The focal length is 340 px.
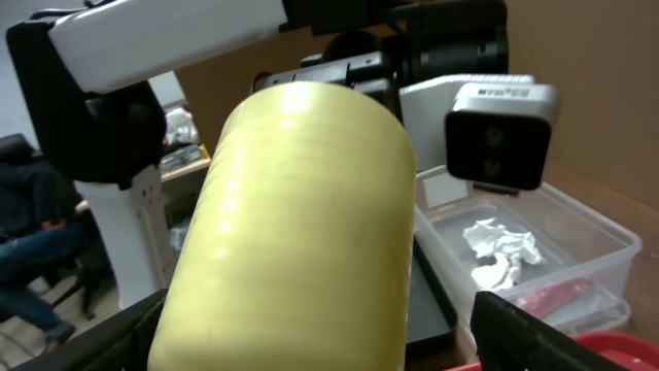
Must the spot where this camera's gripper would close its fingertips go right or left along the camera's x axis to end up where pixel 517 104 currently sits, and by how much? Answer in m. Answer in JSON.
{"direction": "right", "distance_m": 0.082}

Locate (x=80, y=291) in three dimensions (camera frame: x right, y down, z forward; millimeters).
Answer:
(-1659, 718, 2237)

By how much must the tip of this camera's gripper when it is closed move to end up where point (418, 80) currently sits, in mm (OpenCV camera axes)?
(60, -102, 121)

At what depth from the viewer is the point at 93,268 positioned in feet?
7.242

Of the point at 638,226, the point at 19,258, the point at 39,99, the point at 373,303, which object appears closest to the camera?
the point at 373,303

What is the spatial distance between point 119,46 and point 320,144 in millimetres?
229

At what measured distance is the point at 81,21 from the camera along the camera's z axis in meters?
0.232

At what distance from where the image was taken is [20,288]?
1852mm

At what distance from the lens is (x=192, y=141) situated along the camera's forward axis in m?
1.957

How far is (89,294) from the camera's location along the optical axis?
2.182 meters

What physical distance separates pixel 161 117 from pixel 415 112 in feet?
0.862

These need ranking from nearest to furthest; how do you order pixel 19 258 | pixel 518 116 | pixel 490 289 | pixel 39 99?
pixel 518 116
pixel 39 99
pixel 490 289
pixel 19 258

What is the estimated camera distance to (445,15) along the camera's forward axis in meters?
0.207

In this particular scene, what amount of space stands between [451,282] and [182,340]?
0.481 metres

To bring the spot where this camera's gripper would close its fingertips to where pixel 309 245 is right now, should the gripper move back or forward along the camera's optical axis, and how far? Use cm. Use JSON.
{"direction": "back", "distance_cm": 2.3}

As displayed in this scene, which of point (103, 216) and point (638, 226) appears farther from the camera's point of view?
point (638, 226)

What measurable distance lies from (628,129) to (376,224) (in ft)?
2.110

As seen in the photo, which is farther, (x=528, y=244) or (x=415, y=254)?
(x=415, y=254)

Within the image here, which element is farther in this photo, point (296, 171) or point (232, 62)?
point (232, 62)

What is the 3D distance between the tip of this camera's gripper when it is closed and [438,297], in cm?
43.9

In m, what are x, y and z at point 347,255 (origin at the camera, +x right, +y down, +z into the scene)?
(0.005, 0.015, 0.074)

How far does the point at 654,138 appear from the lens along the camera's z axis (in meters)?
0.485

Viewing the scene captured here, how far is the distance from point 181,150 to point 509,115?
200.7 centimetres

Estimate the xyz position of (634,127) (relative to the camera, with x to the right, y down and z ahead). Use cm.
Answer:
(47.4, -8.8, 50.8)

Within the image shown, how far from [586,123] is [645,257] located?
9.86 inches

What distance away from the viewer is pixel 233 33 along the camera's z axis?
22.5cm

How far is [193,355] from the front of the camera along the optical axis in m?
0.065
